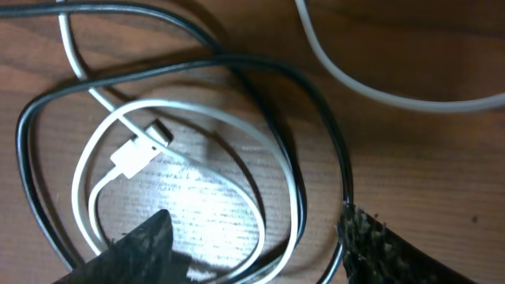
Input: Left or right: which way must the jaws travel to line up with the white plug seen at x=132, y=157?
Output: Left
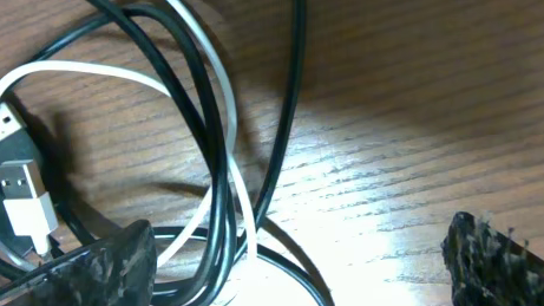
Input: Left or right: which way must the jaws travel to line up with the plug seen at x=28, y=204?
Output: Left
